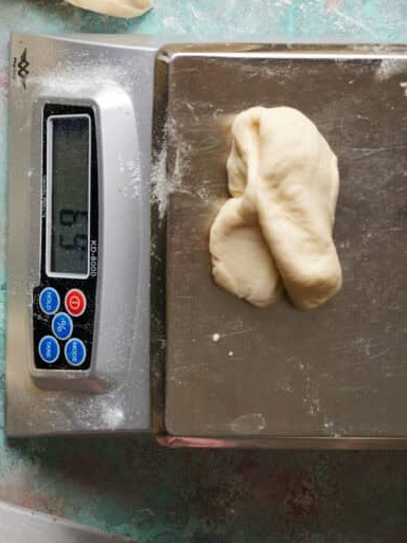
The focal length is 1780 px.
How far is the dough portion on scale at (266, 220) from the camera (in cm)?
70.7
